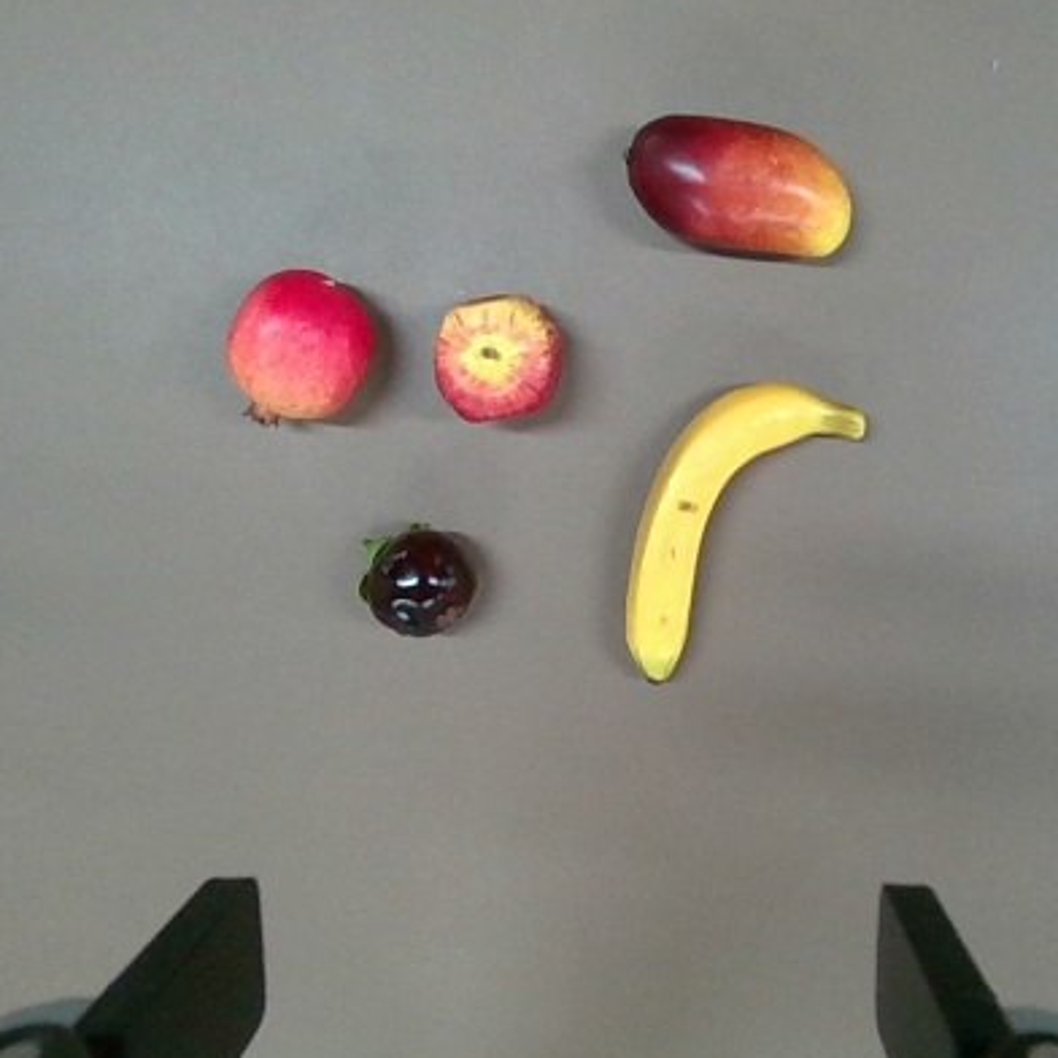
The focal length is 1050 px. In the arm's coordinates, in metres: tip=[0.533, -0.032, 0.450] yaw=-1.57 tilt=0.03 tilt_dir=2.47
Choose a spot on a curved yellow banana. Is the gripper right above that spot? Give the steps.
Curved yellow banana: at (767, 416)
Where the gripper would land: (630, 565)
Gap right in the picture: about 0.078 m
Gap up in the picture: about 0.085 m
Picture right, in the arm's axes = (cos(yaw), sin(yaw)) = (cos(-1.57), sin(-1.57)) = (0.001, -1.000)
Picture up, in the arm's axes = (-sin(yaw), cos(yaw)) = (1.000, 0.001)
Move = gap right * picture right + gap up * picture up = 0.078 * (0.001, -1.000) + 0.085 * (1.000, 0.001) = (0.085, -0.078) m
Goal = tip + move = (0.533, -0.032) + (0.085, -0.078) = (0.618, -0.110) m
Distance to move = sqrt(0.085^2 + (-0.078)^2) = 0.115 m
Lined up (within 0.02 m)? 0.115 >= 0.02, so no
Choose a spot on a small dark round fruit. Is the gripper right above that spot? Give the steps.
Small dark round fruit: at (419, 584)
Where the gripper would land: (630, 565)
Gap right in the picture: about -0.115 m
Gap up in the picture: about -0.003 m
Picture right, in the arm's axes = (cos(yaw), sin(yaw)) = (cos(-1.57), sin(-1.57)) = (0.001, -1.000)
Picture up, in the arm's axes = (-sin(yaw), cos(yaw)) = (1.000, 0.001)
Move = gap right * picture right + gap up * picture up = -0.115 * (0.001, -1.000) + (-0.003) * (1.000, 0.001) = (-0.003, 0.115) m
Goal = tip + move = (0.533, -0.032) + (-0.003, 0.115) = (0.530, 0.083) m
Distance to move = sqrt((-0.003)^2 + 0.115^2) = 0.115 m
Lined up (within 0.02 m)? 0.115 >= 0.02, so no
